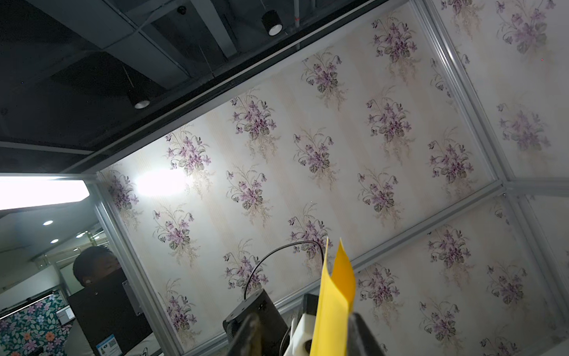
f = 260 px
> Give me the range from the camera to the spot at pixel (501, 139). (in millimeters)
669 millimeters
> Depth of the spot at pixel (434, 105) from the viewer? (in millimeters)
727 millimeters
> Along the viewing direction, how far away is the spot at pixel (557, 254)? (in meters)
0.659 meters
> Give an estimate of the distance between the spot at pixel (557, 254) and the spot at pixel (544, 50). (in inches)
20.0 inches
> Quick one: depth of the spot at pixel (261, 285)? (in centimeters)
76.2 centimeters
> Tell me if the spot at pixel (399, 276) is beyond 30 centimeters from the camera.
yes
